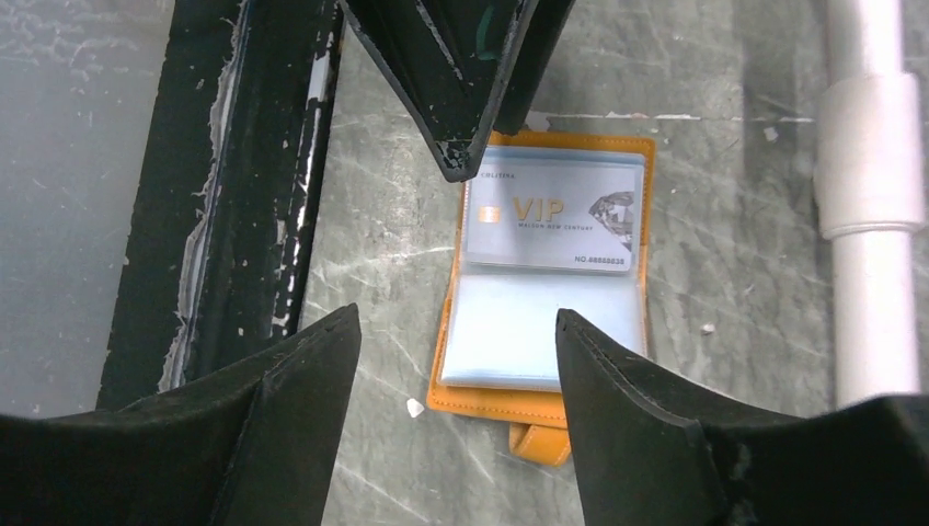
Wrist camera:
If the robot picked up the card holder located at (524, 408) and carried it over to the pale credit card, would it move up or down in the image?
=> Up
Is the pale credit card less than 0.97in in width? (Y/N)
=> N
